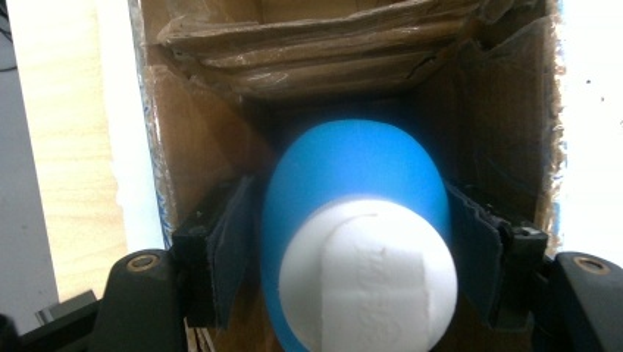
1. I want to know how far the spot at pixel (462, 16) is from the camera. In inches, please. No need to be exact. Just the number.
4
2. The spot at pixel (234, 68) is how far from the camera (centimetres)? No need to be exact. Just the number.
12
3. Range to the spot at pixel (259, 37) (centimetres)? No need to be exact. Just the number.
9
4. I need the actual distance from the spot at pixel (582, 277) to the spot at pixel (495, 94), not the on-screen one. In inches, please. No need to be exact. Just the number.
2
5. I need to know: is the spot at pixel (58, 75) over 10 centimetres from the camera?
Yes
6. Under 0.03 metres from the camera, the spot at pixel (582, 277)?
No
